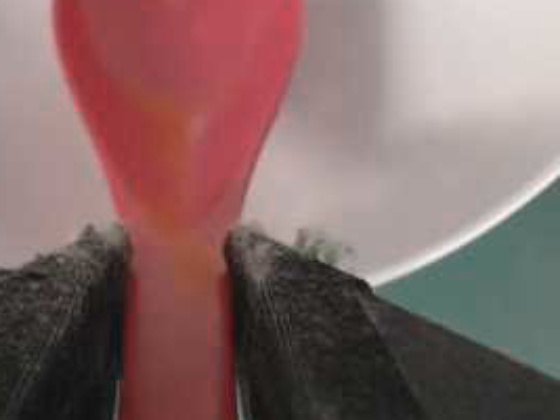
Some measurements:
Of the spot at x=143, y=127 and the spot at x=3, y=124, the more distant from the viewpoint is the spot at x=3, y=124.
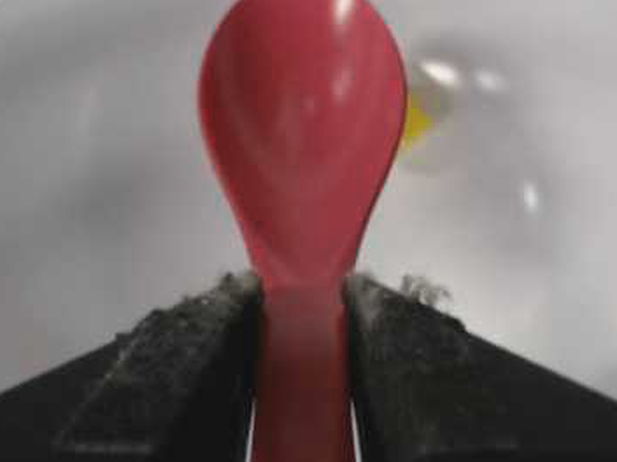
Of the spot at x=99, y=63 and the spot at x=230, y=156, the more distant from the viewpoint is the spot at x=99, y=63.
